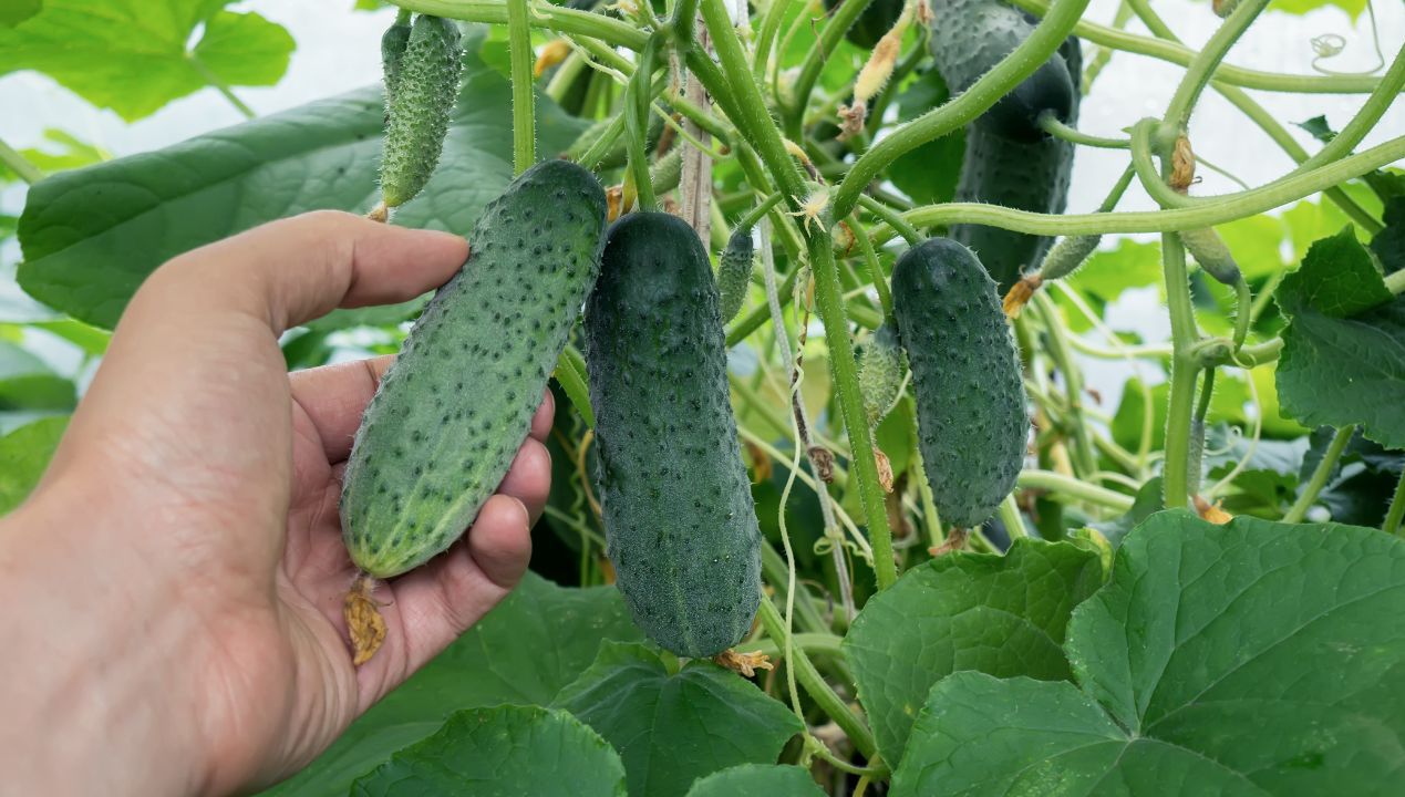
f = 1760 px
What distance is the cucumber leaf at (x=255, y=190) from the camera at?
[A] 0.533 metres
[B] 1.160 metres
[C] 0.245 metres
[A]

